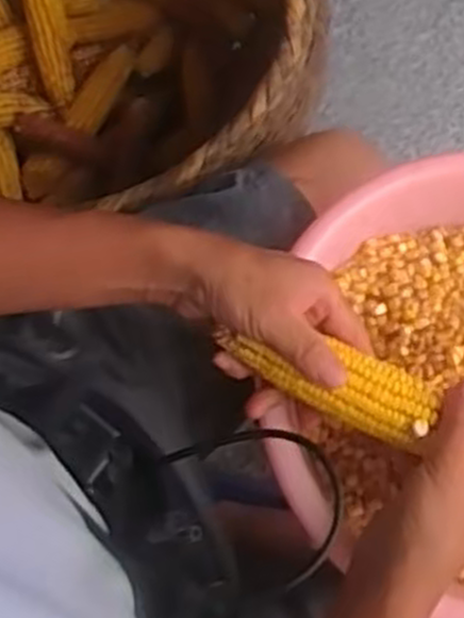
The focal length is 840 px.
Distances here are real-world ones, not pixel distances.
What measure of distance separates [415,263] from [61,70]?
1.715ft

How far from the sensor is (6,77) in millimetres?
993

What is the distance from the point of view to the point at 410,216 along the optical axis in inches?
25.80

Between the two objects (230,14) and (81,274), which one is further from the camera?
(230,14)

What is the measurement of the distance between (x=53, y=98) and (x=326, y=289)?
0.56 metres

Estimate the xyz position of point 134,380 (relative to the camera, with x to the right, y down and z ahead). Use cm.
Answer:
(-6.4, 4.5, 60.2)

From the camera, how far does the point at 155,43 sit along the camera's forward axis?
975mm

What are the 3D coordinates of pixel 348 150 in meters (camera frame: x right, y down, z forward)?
(0.093, -0.127, 0.661)

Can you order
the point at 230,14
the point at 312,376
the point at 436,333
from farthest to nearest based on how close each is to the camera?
the point at 230,14 > the point at 436,333 > the point at 312,376

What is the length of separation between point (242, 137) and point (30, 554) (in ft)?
1.38

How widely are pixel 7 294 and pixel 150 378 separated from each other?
12.4 cm

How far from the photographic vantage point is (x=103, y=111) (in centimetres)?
99.9

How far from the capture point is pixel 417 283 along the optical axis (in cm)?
63.8

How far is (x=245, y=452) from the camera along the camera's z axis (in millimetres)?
1018

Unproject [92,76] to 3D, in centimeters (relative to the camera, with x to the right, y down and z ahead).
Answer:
(-16.7, -27.8, 99.9)

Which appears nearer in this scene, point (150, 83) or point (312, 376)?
point (312, 376)

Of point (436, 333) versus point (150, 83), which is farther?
point (150, 83)

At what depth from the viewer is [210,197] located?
0.66 m

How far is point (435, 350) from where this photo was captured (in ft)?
1.97

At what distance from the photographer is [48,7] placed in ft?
3.12

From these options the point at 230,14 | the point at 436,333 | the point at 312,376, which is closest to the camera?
the point at 312,376

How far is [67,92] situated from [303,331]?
1.886 feet

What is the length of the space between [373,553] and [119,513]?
0.14 meters
